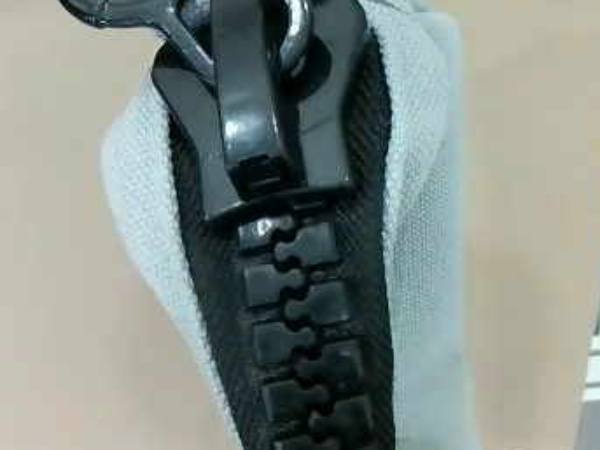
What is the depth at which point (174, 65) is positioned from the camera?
94 millimetres

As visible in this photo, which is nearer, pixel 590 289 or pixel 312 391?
pixel 312 391

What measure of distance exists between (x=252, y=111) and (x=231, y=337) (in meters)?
0.031

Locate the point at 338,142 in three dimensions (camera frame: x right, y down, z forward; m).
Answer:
(0.005, -0.011, 0.086)

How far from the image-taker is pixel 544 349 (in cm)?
31.0

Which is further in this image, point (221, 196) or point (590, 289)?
point (590, 289)

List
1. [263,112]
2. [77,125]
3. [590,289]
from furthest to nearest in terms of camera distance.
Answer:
[590,289], [77,125], [263,112]

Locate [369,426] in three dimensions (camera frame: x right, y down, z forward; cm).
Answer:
(1.0, 2.8, 8.4)

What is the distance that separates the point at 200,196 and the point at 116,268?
8.54 inches

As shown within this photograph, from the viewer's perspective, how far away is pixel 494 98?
10.88 inches

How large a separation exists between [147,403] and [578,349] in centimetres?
22.7

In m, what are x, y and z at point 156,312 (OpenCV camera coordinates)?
(-0.069, 0.042, 0.299)

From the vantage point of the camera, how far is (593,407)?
132.9cm

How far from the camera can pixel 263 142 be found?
0.266 ft

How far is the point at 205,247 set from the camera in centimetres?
8.9

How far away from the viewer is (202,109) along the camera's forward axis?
0.090m

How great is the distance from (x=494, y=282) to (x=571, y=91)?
0.324 feet

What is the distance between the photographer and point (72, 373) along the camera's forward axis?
30.7 cm

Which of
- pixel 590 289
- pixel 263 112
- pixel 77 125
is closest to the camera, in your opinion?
pixel 263 112

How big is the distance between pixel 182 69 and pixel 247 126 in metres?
0.019

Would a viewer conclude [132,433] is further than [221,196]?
Yes

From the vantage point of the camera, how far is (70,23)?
0.859ft

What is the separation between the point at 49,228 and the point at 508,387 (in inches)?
9.66
